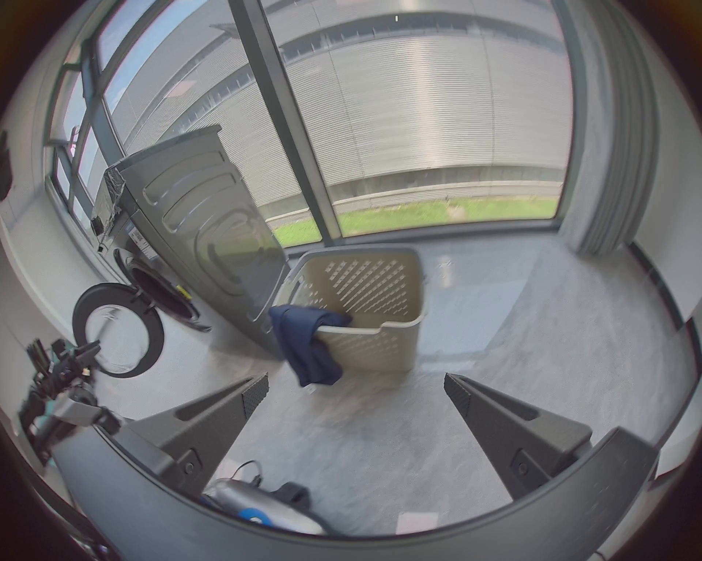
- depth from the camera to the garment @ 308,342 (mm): 404
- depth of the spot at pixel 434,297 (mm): 764
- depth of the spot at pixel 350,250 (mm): 557
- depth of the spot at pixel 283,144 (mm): 667
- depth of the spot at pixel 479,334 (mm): 595
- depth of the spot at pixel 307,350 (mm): 418
